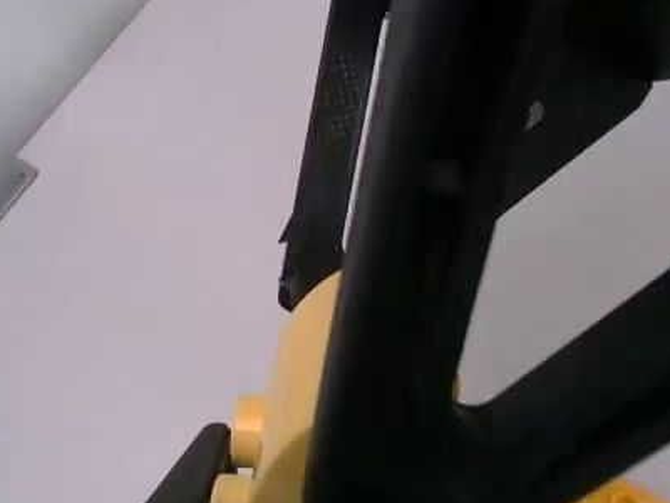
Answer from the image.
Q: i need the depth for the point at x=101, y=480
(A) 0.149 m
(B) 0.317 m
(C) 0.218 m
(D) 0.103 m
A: B
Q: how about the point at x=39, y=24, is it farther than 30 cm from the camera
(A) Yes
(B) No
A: A
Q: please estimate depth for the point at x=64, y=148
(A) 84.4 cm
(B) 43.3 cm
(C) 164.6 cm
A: B
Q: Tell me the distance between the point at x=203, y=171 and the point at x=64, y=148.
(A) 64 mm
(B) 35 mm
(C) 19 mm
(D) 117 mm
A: D
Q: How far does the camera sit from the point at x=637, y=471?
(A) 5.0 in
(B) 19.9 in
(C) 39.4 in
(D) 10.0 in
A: D
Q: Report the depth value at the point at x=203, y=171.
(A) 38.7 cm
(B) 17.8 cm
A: A
